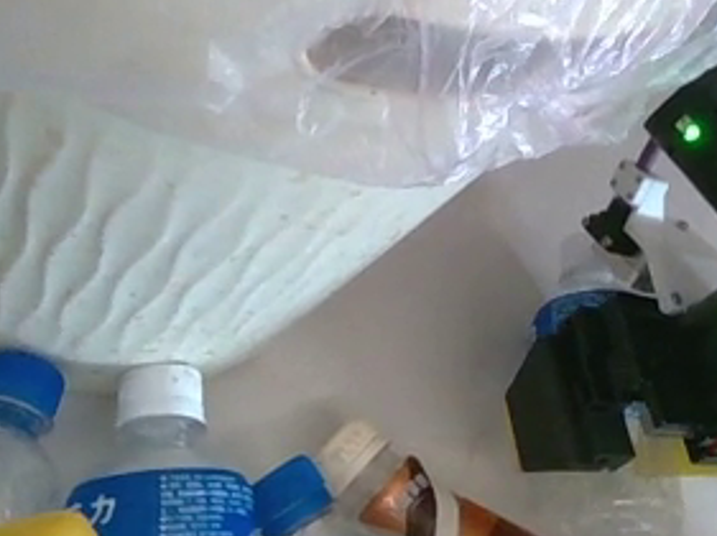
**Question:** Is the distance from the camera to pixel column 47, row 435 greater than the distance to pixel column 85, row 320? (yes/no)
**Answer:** Yes.

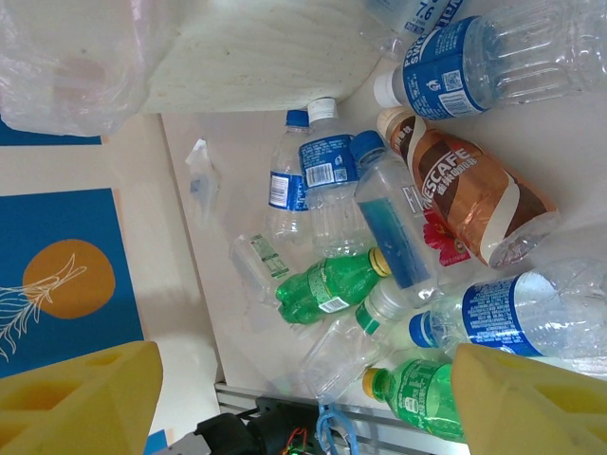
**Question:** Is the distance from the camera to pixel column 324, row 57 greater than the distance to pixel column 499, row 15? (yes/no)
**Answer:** Yes.

